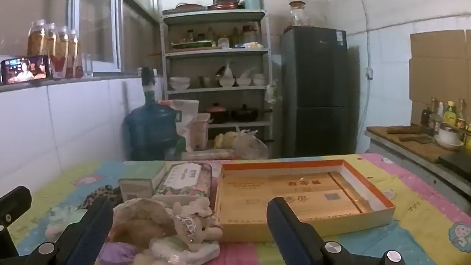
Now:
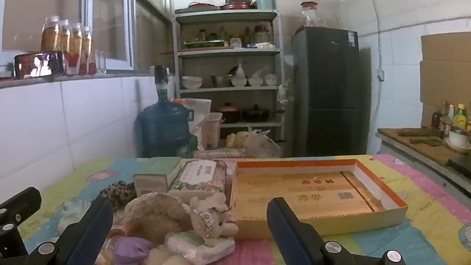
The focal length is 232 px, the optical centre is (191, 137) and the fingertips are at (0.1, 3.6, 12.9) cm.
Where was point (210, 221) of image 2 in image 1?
[193, 227]
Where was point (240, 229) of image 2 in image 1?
[224, 233]
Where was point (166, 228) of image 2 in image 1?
[150, 233]
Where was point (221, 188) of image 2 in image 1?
[205, 192]
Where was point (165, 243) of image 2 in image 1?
[150, 248]
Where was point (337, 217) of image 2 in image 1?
[324, 218]
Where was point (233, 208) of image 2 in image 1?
[219, 212]
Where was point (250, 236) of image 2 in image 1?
[234, 240]
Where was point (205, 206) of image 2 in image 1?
[188, 211]
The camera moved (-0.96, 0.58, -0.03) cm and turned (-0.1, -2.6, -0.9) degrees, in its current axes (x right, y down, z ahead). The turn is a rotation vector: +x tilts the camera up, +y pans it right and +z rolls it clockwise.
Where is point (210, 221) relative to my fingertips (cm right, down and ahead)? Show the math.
Same point in image 1: (193, 227)
Lens distortion: small
Corrected for the turn = (193, 227) rotated by (0.1, 2.6, 0.9) degrees = (202, 227)
Disparity in x = 202 - 210 = -8 px, too small to triangulate
Depth ≈ 24.0 cm
Right of the camera ≈ 2.1 cm
Down from the camera ≈ 9.1 cm
From the fingertips = (right, down, depth) - fingertips = (2.1, 9.1, 24.0) - (0.1, 3.6, 12.9) = (2.0, 5.5, 11.1) cm
Between the fingers? no
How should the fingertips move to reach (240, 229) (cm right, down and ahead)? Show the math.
Same point in image 1: (224, 233)
Lens distortion: small
Corrected for the turn = (224, 233) rotated by (0.1, 2.6, 0.9) degrees = (233, 234)
Disparity in x = 233 - 240 = -7 px, too small to triangulate
Depth ≈ 29.4 cm
Right of the camera ≈ 6.7 cm
Down from the camera ≈ 12.6 cm
From the fingertips = (right, down, depth) - fingertips = (6.7, 12.6, 29.4) - (0.1, 3.6, 12.9) = (6.6, 9.0, 16.5) cm
Between the fingers? no
